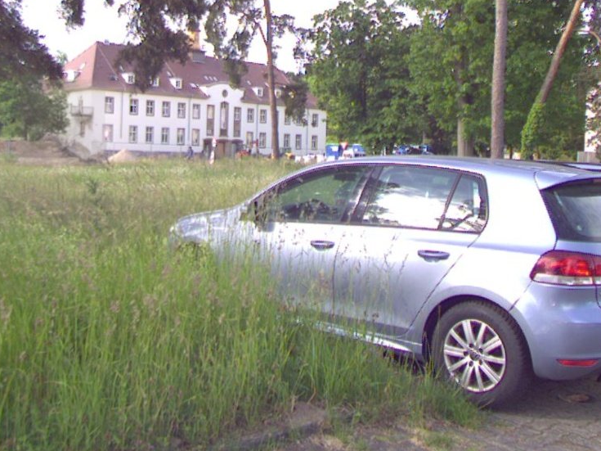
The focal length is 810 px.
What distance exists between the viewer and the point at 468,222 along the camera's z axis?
5.20 metres

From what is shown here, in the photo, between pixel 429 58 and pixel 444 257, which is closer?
pixel 444 257

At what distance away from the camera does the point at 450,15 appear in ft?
173

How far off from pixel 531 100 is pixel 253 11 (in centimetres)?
2287

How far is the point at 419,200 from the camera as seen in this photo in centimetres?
549

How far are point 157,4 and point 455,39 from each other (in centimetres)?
4803

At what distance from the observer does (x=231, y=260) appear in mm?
4386

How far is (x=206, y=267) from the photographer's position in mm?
4860

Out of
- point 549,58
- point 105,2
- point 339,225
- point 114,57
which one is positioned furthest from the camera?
point 549,58

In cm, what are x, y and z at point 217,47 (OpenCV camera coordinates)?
(-638, -1302, 6096)

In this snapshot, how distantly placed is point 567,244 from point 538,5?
176 ft

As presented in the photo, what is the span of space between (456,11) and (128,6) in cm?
4700

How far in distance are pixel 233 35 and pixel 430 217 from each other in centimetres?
5834

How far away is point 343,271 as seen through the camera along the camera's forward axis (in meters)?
5.37

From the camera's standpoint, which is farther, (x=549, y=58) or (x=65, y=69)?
(x=549, y=58)

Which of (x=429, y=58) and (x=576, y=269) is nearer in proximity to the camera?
(x=576, y=269)

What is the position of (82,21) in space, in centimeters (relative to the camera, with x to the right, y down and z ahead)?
(-358, -319, 1283)

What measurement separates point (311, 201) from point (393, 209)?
88 centimetres

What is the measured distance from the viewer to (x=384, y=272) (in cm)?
539

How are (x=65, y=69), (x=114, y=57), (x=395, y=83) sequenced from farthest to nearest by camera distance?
(x=395, y=83) → (x=65, y=69) → (x=114, y=57)

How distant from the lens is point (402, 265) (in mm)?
5408

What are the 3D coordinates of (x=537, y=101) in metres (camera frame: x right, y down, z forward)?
(14.99, -7.61, 52.75)

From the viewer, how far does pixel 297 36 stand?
63.4m
